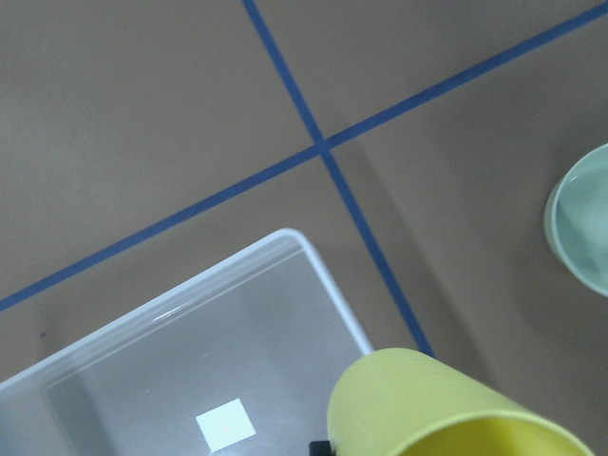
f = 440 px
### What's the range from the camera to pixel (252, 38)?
15.4 inches

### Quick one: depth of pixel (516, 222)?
14.3 inches

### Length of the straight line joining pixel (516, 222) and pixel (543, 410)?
6.1 inches

